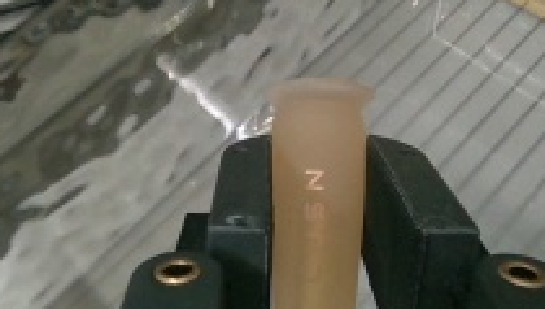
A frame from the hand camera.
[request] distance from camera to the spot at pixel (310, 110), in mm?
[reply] 89 millimeters.
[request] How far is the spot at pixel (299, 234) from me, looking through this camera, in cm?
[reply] 8 centimeters.
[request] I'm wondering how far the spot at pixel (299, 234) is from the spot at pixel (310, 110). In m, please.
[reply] 0.02 meters.
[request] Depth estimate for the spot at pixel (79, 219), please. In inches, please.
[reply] 7 inches.
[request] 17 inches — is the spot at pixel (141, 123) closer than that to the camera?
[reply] Yes.
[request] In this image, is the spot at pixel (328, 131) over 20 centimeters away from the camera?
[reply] No.
